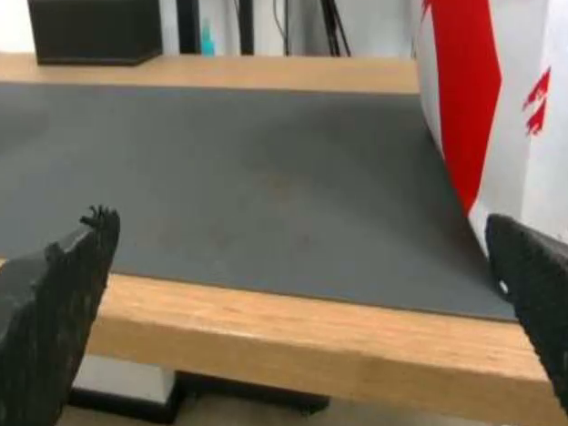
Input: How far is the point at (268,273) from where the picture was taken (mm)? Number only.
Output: 287
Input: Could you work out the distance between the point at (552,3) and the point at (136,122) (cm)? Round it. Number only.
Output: 43
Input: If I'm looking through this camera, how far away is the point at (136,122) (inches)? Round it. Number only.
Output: 21
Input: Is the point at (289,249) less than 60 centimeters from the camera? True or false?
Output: True
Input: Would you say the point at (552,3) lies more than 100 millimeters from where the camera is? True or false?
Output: True
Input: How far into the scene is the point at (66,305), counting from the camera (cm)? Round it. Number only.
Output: 10
